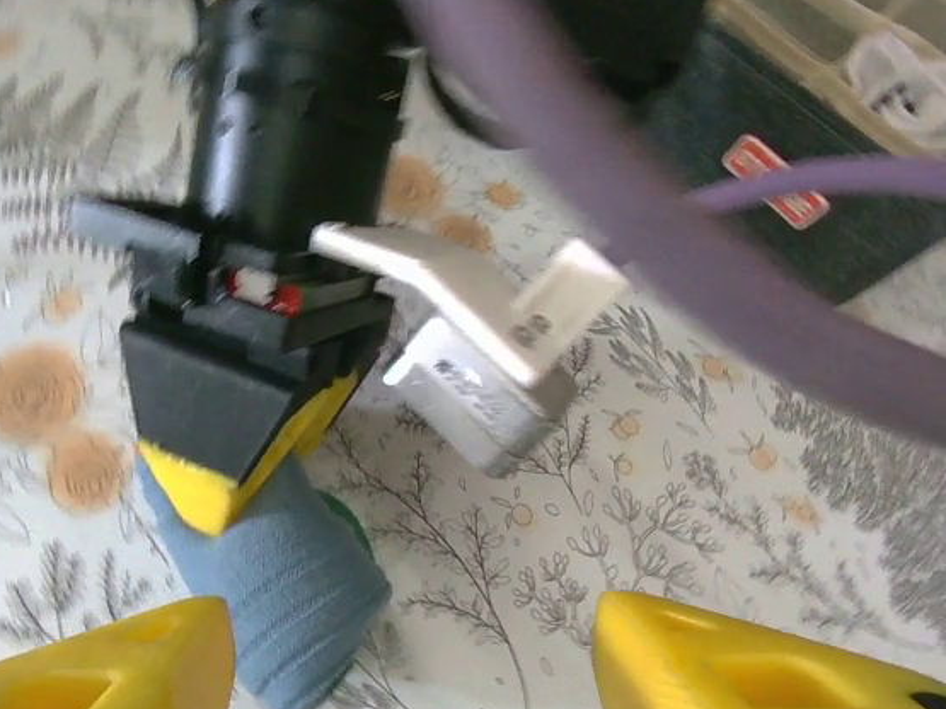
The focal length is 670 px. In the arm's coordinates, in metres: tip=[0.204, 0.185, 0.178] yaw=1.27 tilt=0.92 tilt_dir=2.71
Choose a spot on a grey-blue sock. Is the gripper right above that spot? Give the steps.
Grey-blue sock: pixel (304, 590)
Spot straight below the gripper: (345, 671)
Gap right in the picture ≈ -0.013 m
Gap up in the picture ≈ 0.022 m
Picture right, in the arm's axes = (cos(yaw), sin(yaw)) = (cos(1.27), sin(1.27)) = (0.296, 0.955)
Picture up, in the arm's axes = (-sin(yaw), cos(yaw)) = (-0.955, 0.296)
Move = gap right · picture right + gap up · picture up = -0.013 · (0.296, 0.955) + 0.022 · (-0.955, 0.296) = (-0.025, -0.006) m
Target = tip + move = (0.204, 0.185) + (-0.025, -0.006) = (0.179, 0.179) m
Distance to move = √((-0.025)² + (-0.006)²) = 0.026 m
Lined up (within 0.02 m)? 0.026 ≥ 0.02, so no
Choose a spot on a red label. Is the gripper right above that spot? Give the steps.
Red label: pixel (750, 159)
Spot straight below the gripper: (345, 671)
Gap right in the picture ≈ 0.168 m
Gap up in the picture ≈ 0.200 m
Picture right, in the arm's axes = (cos(yaw), sin(yaw)) = (cos(1.27), sin(1.27)) = (0.296, 0.955)
Picture up, in the arm's axes = (-sin(yaw), cos(yaw)) = (-0.955, 0.296)
Move = gap right · picture right + gap up · picture up = 0.168 · (0.296, 0.955) + 0.200 · (-0.955, 0.296) = (-0.141, 0.220) m
Target = tip + move = (0.204, 0.185) + (-0.141, 0.220) = (0.063, 0.405) m
Distance to move = √((-0.141)² + 0.220²) = 0.261 m
Lined up (within 0.02 m)? 0.261 ≥ 0.02, so no
